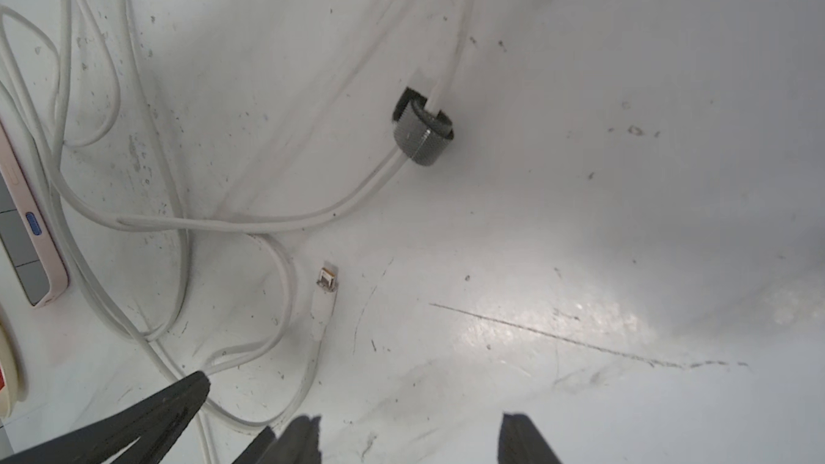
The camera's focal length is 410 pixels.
How far left or right of the fingertips is the grey strap? 0.3 cm to the right
Is the grey strap beyond where the jaws end up after a 10 cm advance along their pointing direction? Yes or no? no
wrist view, fingers at the grey strap, up or down? up
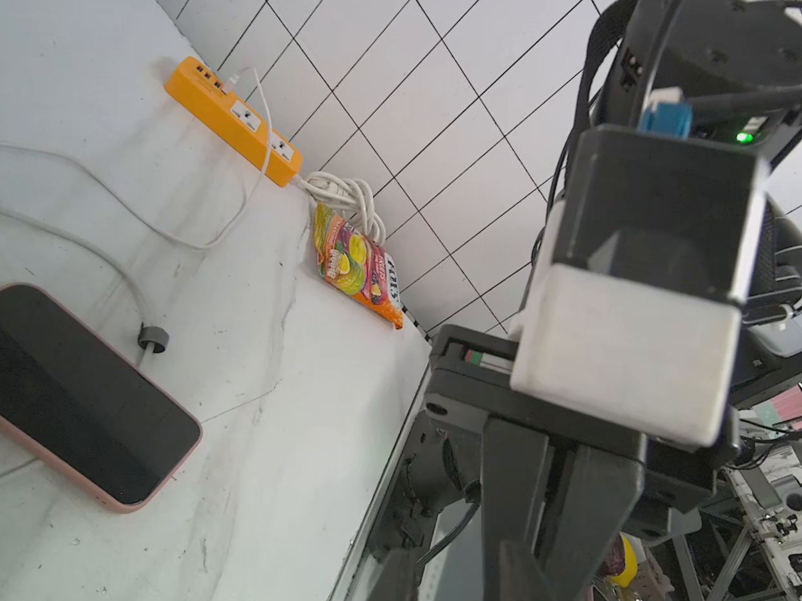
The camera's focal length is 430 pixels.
How far left or right of the fingertips is the phone? 24.4 cm to the left
Is the phone beyond where the jaws end up after a 20 cm advance along their pointing direction? Yes or no? no
